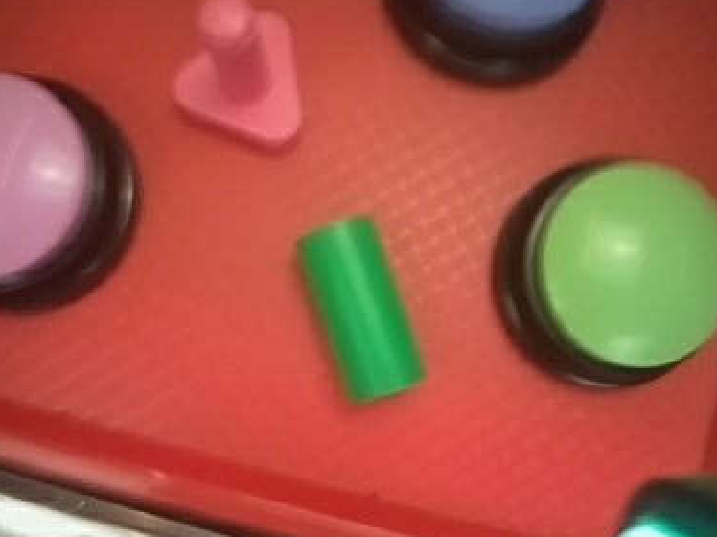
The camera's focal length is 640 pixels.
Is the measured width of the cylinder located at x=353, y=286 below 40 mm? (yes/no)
yes
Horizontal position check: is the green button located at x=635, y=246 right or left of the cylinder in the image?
right
